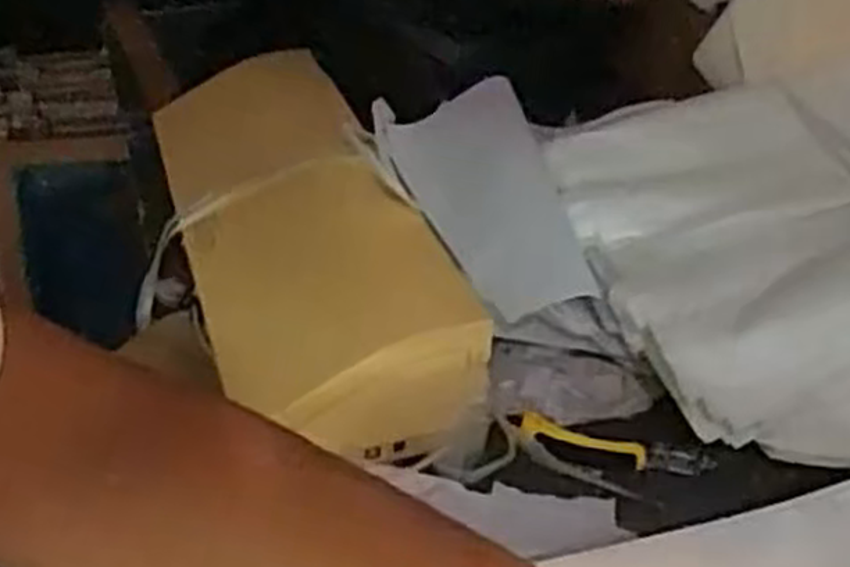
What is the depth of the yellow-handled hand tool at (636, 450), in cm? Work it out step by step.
Edge pixels: (512, 426), (714, 466)
True size across the view ~ 16.1 cm
Apparent size = sqrt((714 - 512)**2 + (466 - 426)**2) = 206 px
Focal length ~ 1030 px
Depth = focal length * true size / apparent size = 1030 * 16.1 / 206 = 80.5 cm
